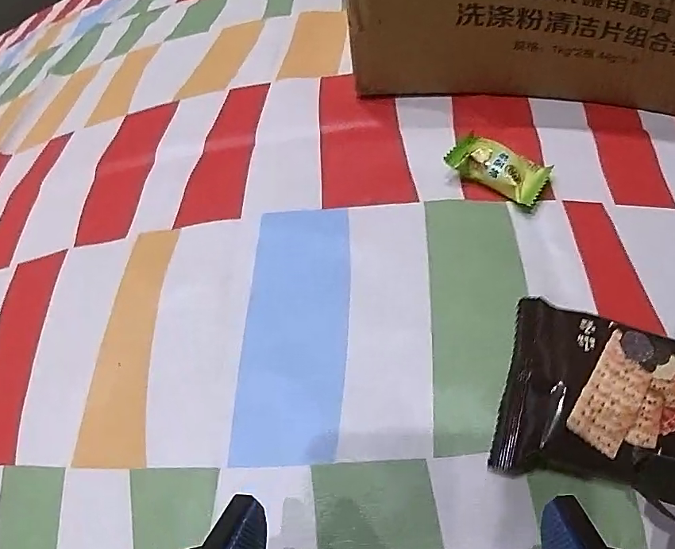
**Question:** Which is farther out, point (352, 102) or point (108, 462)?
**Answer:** Point (352, 102)

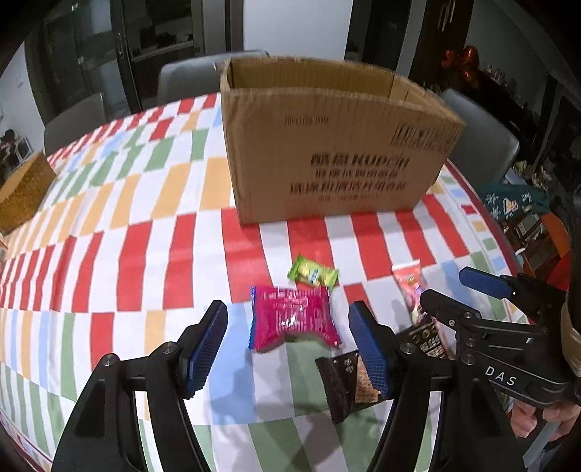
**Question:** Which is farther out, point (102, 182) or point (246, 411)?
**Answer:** Point (102, 182)

